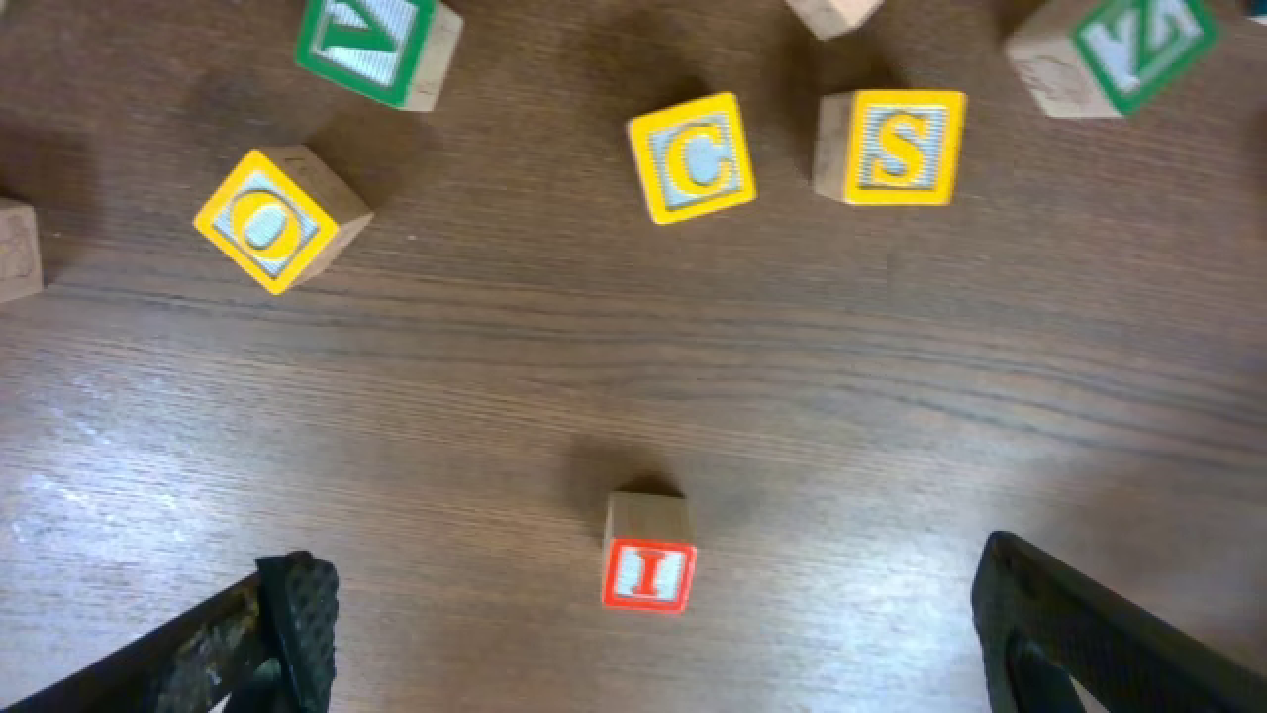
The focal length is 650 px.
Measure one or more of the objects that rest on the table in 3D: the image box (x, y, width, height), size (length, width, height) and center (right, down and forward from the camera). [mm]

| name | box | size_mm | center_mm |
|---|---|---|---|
| wooden block | [194, 147, 180, 148] | [34, 34, 33] | [-102, -43, 197] |
| wooden block | [814, 91, 152, 115] | [35, 31, 32] | [75, -64, 197] |
| wooden block | [602, 493, 95, 121] | [33, 31, 33] | [5, 70, 239] |

